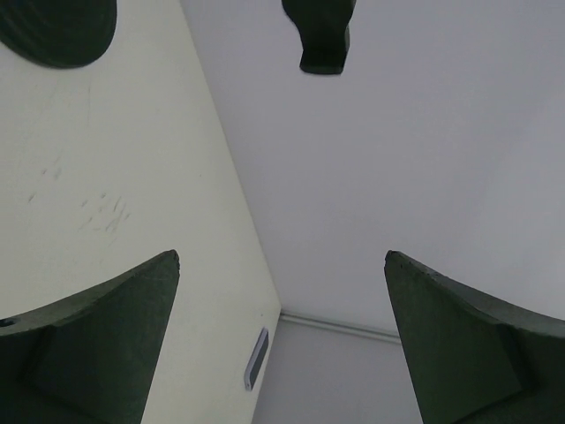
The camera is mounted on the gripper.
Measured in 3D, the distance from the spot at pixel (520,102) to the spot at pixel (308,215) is 14.8in.
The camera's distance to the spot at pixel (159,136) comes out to 15.1in.
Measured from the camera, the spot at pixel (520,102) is 15.1in away.
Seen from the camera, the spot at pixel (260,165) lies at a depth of 22.8in.
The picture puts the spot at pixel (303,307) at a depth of 41.9in.
